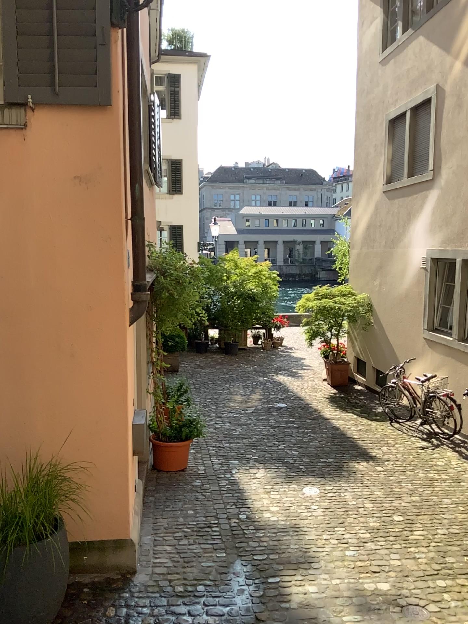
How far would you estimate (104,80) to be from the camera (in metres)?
3.62

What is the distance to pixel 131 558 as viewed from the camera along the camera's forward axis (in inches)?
161

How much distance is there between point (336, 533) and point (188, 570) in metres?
1.41

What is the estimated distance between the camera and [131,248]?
3953 millimetres

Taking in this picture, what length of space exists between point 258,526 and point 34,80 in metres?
4.12

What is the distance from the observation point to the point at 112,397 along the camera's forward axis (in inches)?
155

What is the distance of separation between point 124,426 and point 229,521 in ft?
5.16

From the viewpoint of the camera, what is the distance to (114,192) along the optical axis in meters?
3.75

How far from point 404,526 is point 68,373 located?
3.35 metres

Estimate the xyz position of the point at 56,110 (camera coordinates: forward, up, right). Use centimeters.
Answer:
(367, 142, -127)

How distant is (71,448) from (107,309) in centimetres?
110

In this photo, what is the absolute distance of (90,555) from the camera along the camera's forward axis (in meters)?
4.03

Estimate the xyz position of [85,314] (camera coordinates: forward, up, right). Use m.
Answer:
(3.83, -0.03, -1.11)

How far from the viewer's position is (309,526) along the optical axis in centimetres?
478

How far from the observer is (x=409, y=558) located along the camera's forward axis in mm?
4320

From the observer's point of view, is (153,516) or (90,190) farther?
(153,516)

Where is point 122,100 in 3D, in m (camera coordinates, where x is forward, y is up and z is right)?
(3.75, 1.53, -0.82)

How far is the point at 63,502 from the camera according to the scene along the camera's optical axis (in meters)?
3.96

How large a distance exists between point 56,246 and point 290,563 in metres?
3.12
